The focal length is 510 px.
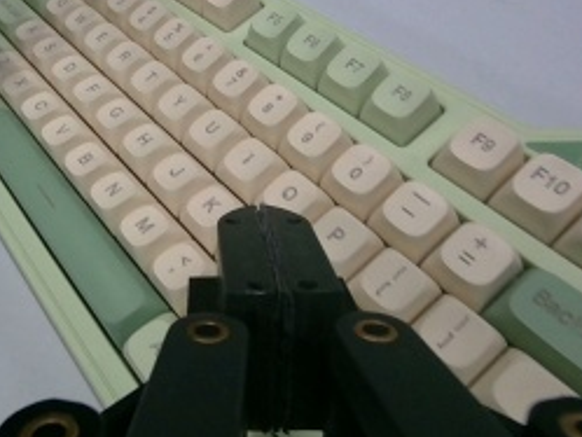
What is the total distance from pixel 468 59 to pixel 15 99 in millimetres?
184

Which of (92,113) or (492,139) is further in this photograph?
(92,113)

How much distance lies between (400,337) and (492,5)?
8.33 inches

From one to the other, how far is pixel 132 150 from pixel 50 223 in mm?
36

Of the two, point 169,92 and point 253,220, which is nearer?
point 253,220

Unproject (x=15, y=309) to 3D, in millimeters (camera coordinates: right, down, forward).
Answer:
(-98, 33, 169)

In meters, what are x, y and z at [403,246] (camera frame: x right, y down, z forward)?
(0.029, 0.007, 0.140)

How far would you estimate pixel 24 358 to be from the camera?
6.24 inches

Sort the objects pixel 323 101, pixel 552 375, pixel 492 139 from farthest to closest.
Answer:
pixel 323 101 → pixel 492 139 → pixel 552 375

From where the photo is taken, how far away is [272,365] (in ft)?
0.25

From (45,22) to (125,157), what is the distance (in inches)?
4.03

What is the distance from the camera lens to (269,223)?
3.84 inches

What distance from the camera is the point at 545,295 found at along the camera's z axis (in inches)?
4.96

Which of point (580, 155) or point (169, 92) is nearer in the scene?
point (580, 155)

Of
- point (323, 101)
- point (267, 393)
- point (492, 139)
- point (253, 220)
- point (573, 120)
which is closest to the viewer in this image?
point (267, 393)

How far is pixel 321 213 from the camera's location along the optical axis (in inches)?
5.83

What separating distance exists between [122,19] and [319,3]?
96 mm

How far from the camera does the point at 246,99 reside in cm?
17.1

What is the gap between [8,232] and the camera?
6.34 inches

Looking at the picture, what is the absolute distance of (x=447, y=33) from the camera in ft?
0.75

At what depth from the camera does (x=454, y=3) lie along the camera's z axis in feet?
0.78

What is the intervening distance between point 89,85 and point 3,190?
0.168 feet

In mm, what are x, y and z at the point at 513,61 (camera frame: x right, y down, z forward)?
(87, -62, 216)
